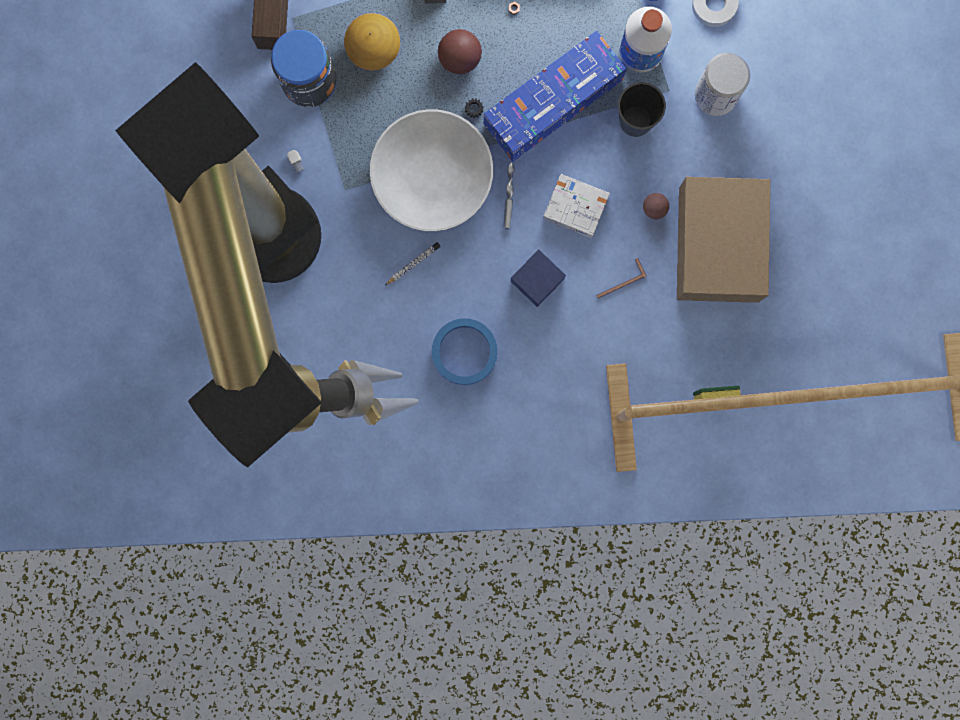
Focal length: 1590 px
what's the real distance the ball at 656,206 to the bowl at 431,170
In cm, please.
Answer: 34 centimetres.
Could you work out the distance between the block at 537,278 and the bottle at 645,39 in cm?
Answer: 38 centimetres.
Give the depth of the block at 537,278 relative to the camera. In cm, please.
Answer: 236 centimetres.
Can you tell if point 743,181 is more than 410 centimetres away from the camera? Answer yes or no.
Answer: No.
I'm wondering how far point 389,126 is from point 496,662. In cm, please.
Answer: 129 centimetres.
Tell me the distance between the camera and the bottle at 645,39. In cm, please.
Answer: 229 centimetres.
